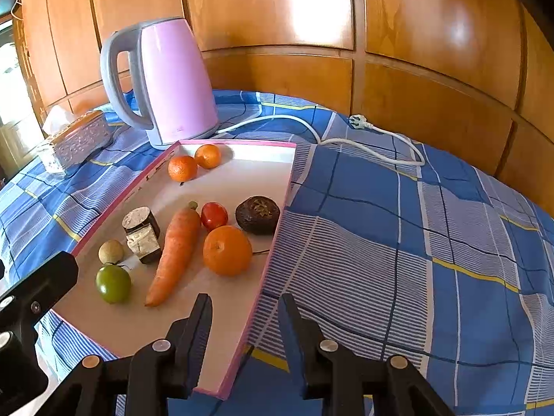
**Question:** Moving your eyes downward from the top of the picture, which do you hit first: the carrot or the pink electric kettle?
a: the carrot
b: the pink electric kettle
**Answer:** b

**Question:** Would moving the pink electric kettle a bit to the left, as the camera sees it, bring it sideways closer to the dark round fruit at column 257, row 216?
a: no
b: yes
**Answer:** a

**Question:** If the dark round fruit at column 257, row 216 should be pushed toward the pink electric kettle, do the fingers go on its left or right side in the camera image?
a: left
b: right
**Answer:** b

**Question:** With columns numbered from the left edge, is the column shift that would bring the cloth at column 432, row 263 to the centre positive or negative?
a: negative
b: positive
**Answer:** a

